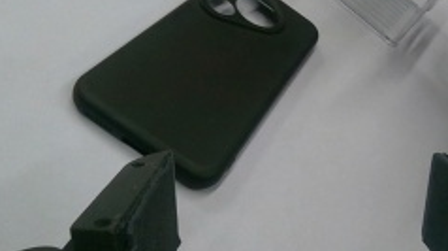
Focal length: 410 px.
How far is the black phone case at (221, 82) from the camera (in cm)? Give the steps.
Physical size ≈ 7.5 cm
Edge pixels: (148, 30), (265, 113)
Size in pixels = √((265 - 148)² + (113 - 30)²) = 143 px
Distance from the camera = focal length × physical size / size in pixels = 410 × 7.5 / 143 = 21.5 cm
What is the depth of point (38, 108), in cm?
17.7
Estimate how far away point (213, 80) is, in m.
0.215
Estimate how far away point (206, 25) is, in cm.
23.4
